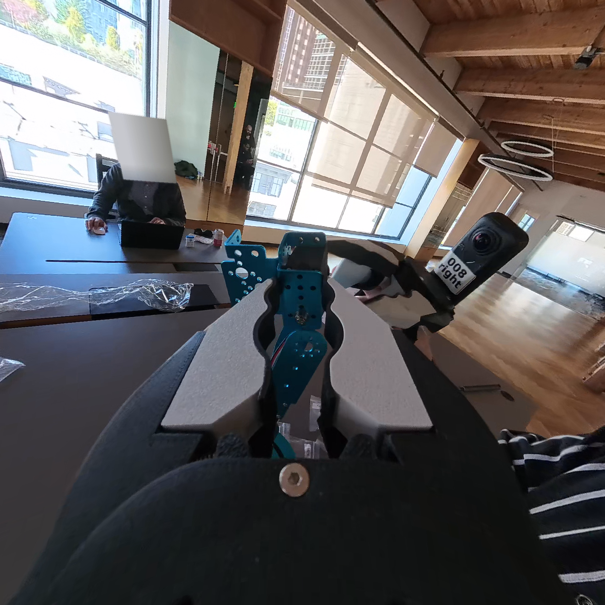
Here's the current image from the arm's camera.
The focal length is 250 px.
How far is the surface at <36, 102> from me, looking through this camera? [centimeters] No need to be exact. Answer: It's about 225 centimeters away.
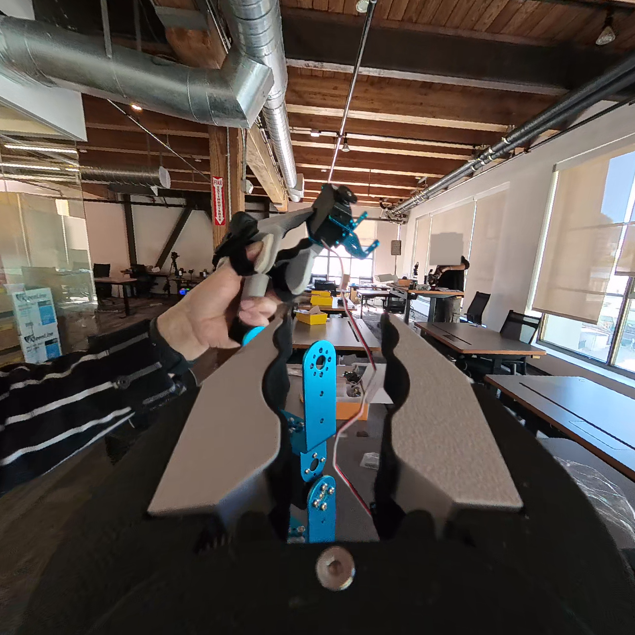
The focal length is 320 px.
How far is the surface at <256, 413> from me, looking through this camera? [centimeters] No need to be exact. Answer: It's about 8 centimeters away.
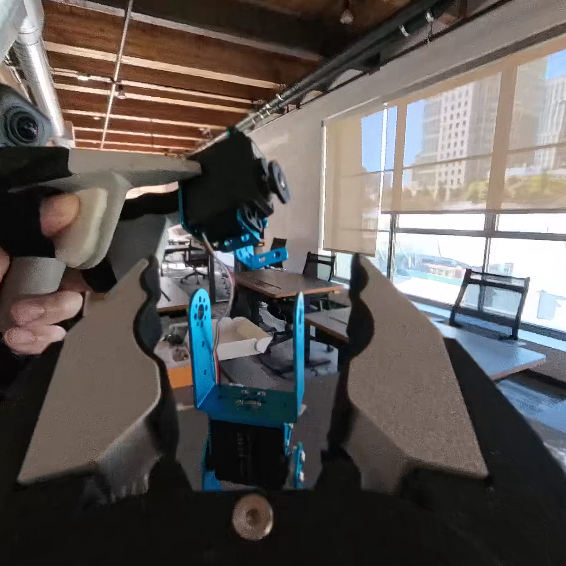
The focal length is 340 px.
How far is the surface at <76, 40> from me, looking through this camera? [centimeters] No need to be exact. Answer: It's about 339 centimeters away.
